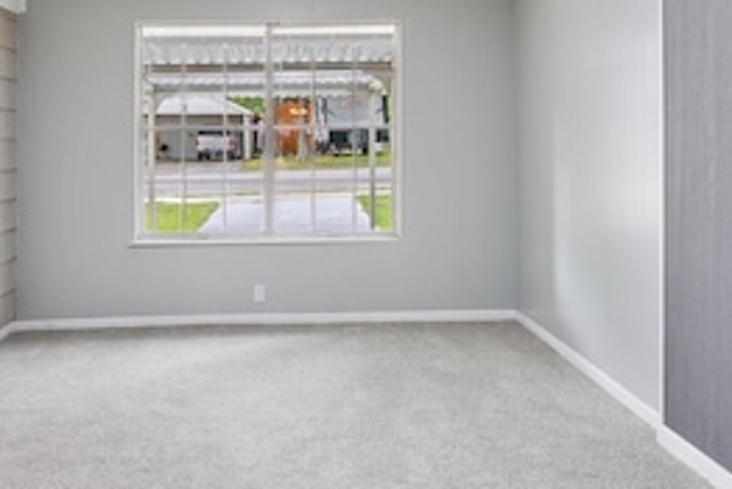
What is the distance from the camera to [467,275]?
609cm

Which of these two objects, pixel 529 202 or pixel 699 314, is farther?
pixel 529 202

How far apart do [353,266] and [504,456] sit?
258cm

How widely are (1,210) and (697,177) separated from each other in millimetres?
3943

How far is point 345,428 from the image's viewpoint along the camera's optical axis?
3875mm

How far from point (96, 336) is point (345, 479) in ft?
9.05

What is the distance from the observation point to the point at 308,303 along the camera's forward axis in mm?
6020

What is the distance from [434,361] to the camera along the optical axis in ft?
16.4

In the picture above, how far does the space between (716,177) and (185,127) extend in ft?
12.1

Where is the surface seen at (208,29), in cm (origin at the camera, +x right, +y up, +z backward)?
(-105, 143, -584)

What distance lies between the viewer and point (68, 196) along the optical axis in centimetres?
573

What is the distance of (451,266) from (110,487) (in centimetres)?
328

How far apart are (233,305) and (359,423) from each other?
7.30 ft

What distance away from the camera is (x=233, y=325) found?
231 inches

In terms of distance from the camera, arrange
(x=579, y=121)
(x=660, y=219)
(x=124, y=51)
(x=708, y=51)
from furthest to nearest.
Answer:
1. (x=124, y=51)
2. (x=579, y=121)
3. (x=660, y=219)
4. (x=708, y=51)

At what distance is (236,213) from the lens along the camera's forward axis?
6.06m

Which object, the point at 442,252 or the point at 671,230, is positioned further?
the point at 442,252

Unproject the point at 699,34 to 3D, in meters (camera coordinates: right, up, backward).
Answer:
(1.18, 0.75, -3.25)

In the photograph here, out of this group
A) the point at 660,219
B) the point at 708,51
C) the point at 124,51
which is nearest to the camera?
the point at 708,51

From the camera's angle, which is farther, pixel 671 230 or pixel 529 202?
pixel 529 202

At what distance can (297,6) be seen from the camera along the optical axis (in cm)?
577

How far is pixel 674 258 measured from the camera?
3585 millimetres

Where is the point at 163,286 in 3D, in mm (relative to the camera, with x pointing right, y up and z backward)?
(-1325, -262, -5897)
